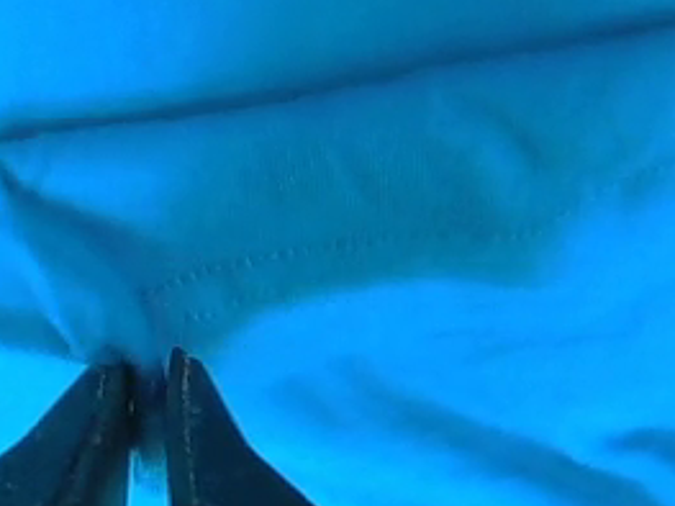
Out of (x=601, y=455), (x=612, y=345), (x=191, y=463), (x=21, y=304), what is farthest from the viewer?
(x=601, y=455)

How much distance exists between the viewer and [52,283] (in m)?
0.144

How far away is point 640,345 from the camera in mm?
177

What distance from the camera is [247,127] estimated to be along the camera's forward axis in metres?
0.137

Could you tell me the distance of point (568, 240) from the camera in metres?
0.154

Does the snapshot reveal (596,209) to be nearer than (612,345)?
Yes

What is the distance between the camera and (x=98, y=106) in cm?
13.2

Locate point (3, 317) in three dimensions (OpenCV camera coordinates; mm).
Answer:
(-51, 10, 149)

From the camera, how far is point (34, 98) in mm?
129

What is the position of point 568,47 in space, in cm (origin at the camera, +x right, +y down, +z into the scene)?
(3.0, -2.7, 13.9)

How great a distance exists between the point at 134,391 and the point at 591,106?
0.081 m

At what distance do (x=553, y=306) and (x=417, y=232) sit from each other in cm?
2.9

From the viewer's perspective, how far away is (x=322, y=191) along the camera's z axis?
0.144 meters

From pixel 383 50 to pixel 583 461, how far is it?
0.324ft

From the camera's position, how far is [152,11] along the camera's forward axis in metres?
0.125

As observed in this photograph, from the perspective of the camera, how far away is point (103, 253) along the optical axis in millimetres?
145

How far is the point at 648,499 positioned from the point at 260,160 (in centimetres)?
11.3

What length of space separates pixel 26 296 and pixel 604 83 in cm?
8.7

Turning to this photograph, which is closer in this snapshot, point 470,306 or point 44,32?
point 44,32

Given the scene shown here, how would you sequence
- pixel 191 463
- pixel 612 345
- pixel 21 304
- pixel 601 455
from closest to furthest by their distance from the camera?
1. pixel 191 463
2. pixel 21 304
3. pixel 612 345
4. pixel 601 455

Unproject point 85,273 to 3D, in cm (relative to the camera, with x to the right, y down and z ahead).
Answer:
(-3.7, 0.3, 14.6)

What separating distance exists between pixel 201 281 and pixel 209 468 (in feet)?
0.173

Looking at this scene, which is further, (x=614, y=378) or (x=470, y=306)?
(x=614, y=378)
